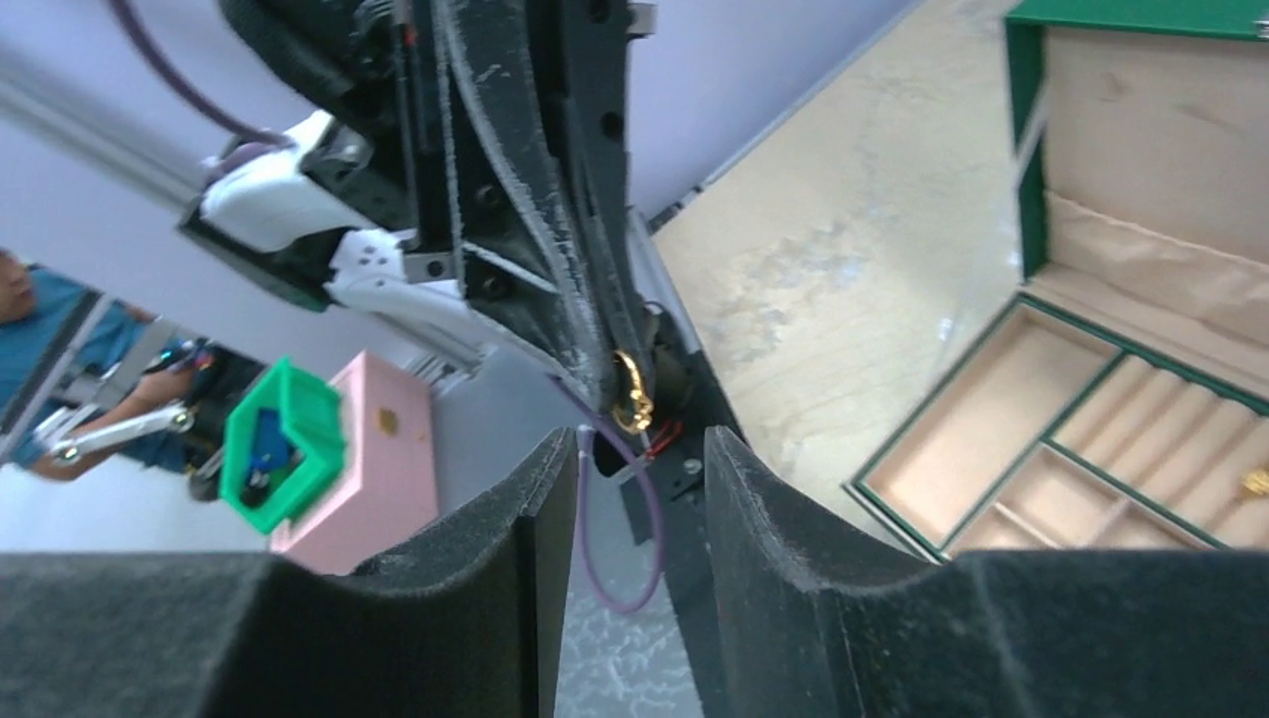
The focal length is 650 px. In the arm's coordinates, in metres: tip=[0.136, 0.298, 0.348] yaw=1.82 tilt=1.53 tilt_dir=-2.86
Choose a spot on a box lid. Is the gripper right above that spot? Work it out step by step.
Box lid: pixel (1139, 75)
Spot straight below the gripper: (1015, 670)
Offset right in the picture ≈ 0.155 m
Offset up in the picture ≈ 0.187 m
Picture right, in the arm's axes = (cos(yaw), sin(yaw)) = (cos(1.82), sin(1.82)) = (-0.247, 0.969)
Picture up, in the arm's axes = (-sin(yaw), cos(yaw)) = (-0.969, -0.247)
Move = offset right * picture right + offset up * picture up = 0.155 * (-0.247, 0.969) + 0.187 * (-0.969, -0.247) = (-0.219, 0.104) m
Target = tip + move = (0.136, 0.298) + (-0.219, 0.104) = (-0.083, 0.402) m
Length of the move = sqrt((-0.219)^2 + 0.104^2) = 0.242 m
Lined up (within 0.02 m)? 0.242 >= 0.02, so no
